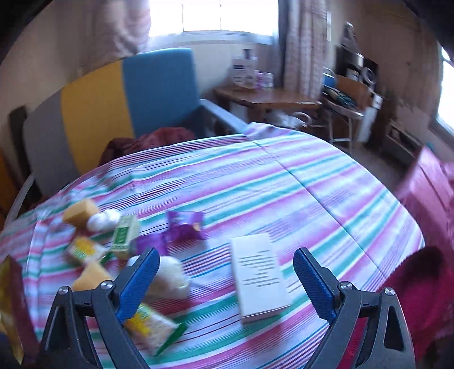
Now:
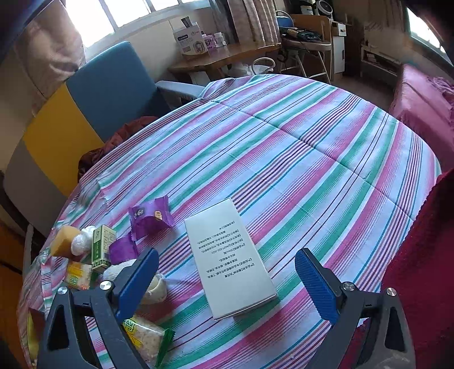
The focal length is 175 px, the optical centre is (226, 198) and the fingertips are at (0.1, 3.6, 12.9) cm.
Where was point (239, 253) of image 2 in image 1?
[270, 272]
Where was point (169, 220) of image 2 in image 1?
[202, 233]
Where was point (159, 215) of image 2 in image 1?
[197, 226]
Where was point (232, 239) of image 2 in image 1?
[266, 262]
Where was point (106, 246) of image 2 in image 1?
[132, 235]
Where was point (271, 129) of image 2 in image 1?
[299, 186]
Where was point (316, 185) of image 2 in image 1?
[323, 240]
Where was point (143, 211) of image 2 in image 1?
[183, 218]
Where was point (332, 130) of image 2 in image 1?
[344, 200]
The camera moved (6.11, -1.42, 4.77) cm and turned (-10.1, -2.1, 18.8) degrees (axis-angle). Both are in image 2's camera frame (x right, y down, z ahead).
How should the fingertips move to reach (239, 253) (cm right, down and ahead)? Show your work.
In image 1: (270, 272)
Lens distortion: too large to triangulate
Depth by eye ~ 13.1 cm
Right of the camera ~ 1.0 cm
Down from the camera ~ 4.3 cm
From the fingertips = (right, down, depth) - fingertips = (1.0, 4.3, 13.1) - (0.1, 3.6, 12.9) = (0.9, 0.7, 0.2) cm
Would the fingertips close on that exact spot? yes
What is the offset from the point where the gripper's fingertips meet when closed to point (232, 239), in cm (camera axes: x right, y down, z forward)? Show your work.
In image 1: (266, 262)
Lens distortion: too large to triangulate
Depth by eye ~ 13.9 cm
Right of the camera = (x - centre x) * depth / focal length = (232 - 226) * 13.9 / 175 = 0.5 cm
Down from the camera = (y - centre y) * depth / focal length = (239 - 198) * 13.9 / 175 = 3.3 cm
From the fingertips = (right, down, depth) - fingertips = (0.5, 3.3, 13.9) - (0.1, 3.6, 12.9) = (0.4, -0.3, 1.0) cm
Would the fingertips close on that exact spot? maybe
